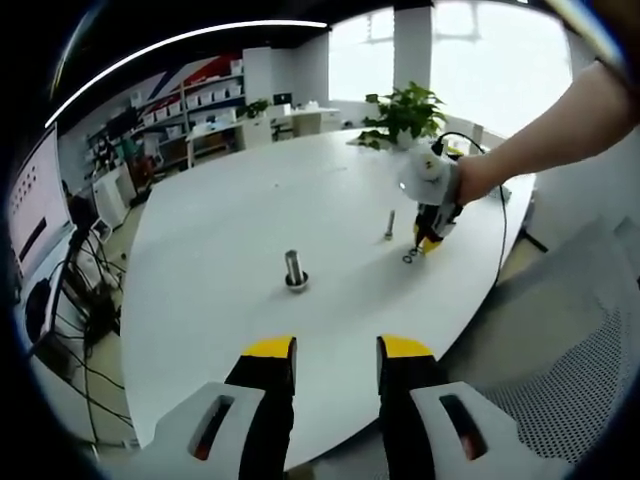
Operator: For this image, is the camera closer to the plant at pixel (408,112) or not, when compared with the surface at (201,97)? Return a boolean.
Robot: True
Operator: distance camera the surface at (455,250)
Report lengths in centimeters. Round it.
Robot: 38 centimeters.
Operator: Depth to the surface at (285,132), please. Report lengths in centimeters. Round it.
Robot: 387 centimeters.
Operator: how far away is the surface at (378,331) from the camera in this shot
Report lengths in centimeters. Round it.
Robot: 26 centimeters.
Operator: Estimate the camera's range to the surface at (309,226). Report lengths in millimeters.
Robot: 447 millimeters.
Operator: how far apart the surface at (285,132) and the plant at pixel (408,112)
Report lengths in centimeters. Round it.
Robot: 377 centimeters.
